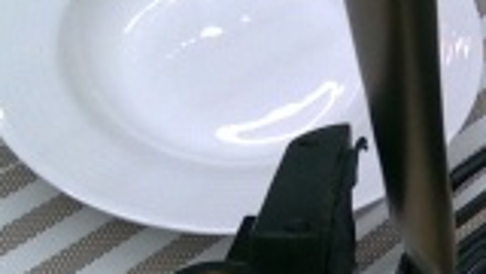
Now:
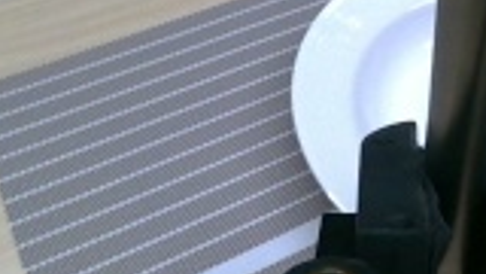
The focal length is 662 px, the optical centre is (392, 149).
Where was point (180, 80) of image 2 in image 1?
out of view
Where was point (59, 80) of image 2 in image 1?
out of view
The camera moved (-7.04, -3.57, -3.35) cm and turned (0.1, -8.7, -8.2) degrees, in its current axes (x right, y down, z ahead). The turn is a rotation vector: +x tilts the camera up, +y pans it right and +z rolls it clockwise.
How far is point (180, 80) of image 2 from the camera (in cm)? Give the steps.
In image 1: out of view, so can't triangulate
Estimated depth ≈ 35.3 cm
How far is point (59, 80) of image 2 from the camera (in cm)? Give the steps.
In image 1: out of view, so can't triangulate
Estimated depth ≈ 34.6 cm
